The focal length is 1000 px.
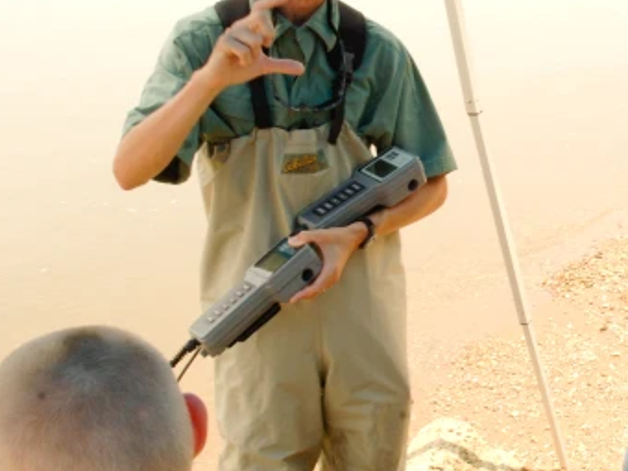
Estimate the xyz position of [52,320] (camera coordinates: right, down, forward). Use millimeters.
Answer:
(-1678, 550, 6900)

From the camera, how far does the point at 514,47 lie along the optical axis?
1343cm

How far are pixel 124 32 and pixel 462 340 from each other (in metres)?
10.0

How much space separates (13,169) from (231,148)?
7.49m

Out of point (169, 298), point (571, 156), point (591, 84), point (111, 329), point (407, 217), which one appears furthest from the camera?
point (591, 84)

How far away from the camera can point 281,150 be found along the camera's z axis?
261 cm

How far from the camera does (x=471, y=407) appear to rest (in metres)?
5.13

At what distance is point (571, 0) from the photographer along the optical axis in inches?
641

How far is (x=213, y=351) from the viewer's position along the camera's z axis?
8.21 ft

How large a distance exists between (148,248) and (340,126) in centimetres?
530

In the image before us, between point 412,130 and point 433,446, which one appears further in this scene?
point 433,446

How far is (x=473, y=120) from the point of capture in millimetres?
3492

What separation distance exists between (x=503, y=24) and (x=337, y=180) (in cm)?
1276

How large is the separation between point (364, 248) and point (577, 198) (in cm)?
590

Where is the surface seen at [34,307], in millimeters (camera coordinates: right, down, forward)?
(-1843, 477, 7089)

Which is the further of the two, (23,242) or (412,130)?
(23,242)

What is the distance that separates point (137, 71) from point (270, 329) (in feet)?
33.9

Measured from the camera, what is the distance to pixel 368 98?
268 centimetres

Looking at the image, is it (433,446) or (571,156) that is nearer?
(433,446)

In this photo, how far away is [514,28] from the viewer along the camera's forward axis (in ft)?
47.6

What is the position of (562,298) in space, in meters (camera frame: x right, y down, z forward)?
(1.58, 0.40, 6.25)

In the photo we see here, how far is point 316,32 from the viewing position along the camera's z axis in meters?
2.62

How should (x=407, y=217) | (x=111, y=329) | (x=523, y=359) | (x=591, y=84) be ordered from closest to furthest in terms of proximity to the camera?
1. (x=111, y=329)
2. (x=407, y=217)
3. (x=523, y=359)
4. (x=591, y=84)
